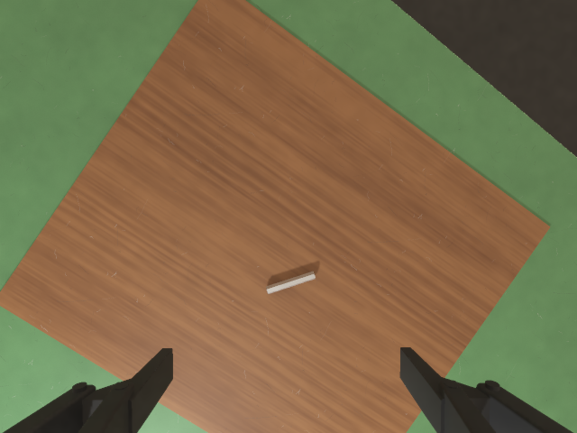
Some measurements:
[request] Relative distance to fingertips: is the point at [310, 84] or the driver bit at [290, 282] closer?
[reply] the driver bit at [290, 282]
[request] How big a vertical shift, in the gripper's frame, aims the gripper at the point at [155, 58]?
[reply] up by 210 millimeters
[request] What forward distance along the approach axis separates the fingertips from the point at [155, 58]?
[reply] around 146 millimeters
[request] How far must the end effector move forward until its tips are level with the point at [511, 109]?
[reply] around 164 millimeters
[request] So is the point at [511, 109] left of the fingers, or right of them?
[reply] right
